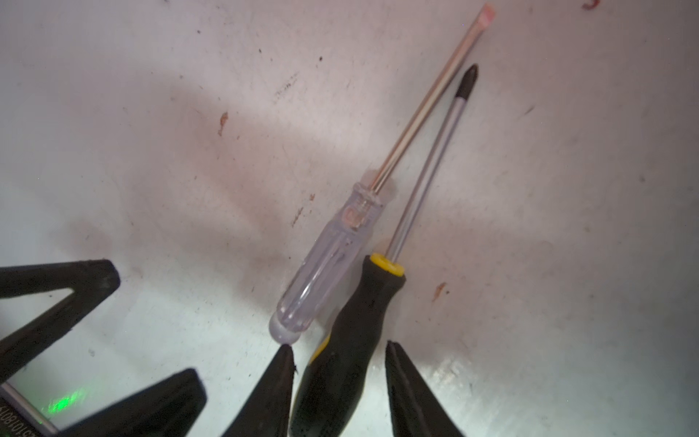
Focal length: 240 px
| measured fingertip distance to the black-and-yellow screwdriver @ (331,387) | 1 centimeter |
